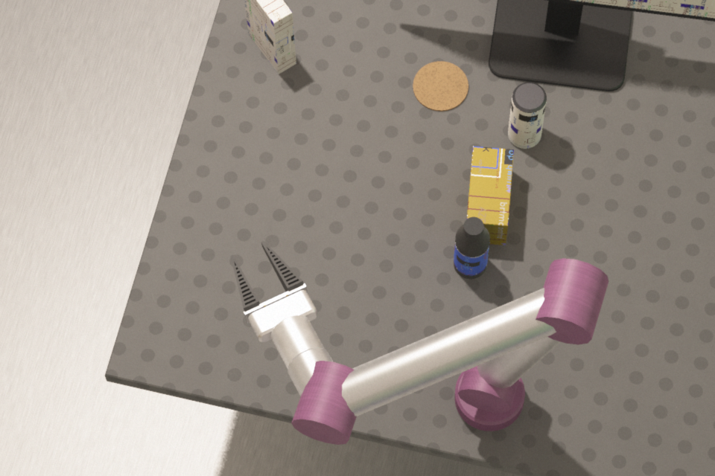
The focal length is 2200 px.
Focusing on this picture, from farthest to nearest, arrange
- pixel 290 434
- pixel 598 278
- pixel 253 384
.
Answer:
pixel 290 434 > pixel 253 384 > pixel 598 278

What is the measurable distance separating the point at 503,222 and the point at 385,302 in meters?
0.220

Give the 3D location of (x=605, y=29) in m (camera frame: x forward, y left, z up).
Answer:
(3.564, -0.403, 0.339)

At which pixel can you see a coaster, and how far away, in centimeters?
(440, 86), 353.1 centimeters

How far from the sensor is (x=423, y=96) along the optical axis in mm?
3525

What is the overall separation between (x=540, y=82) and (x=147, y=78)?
3.857 ft

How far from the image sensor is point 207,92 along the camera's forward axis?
11.602ft

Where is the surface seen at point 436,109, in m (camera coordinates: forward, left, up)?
(3.515, -0.126, 0.205)

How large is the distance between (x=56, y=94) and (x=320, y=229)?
1182mm

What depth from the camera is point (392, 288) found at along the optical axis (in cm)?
339.5

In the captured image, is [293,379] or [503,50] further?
[503,50]

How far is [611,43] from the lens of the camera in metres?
3.553

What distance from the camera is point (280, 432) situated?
13.620 feet

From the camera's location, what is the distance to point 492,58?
11.629 feet

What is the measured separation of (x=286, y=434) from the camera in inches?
163.36

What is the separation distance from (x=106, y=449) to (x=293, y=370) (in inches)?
50.00

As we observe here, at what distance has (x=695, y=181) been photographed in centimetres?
346.3

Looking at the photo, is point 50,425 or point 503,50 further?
point 50,425
